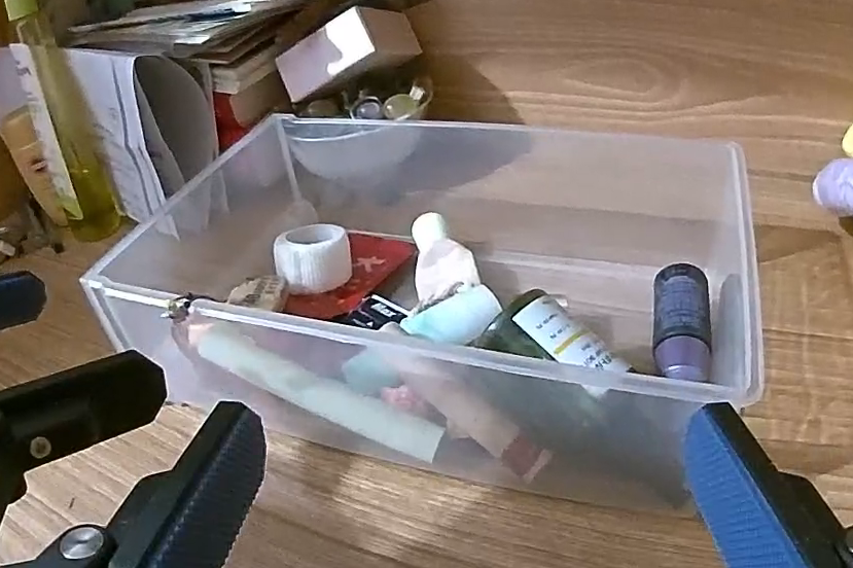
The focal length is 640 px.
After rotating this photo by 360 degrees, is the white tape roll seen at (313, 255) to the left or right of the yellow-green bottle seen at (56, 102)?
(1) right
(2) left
1
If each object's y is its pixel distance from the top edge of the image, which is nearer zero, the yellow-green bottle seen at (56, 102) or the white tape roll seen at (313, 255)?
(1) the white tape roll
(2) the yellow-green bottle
2
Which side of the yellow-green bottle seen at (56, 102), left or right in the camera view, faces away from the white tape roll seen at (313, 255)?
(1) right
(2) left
2
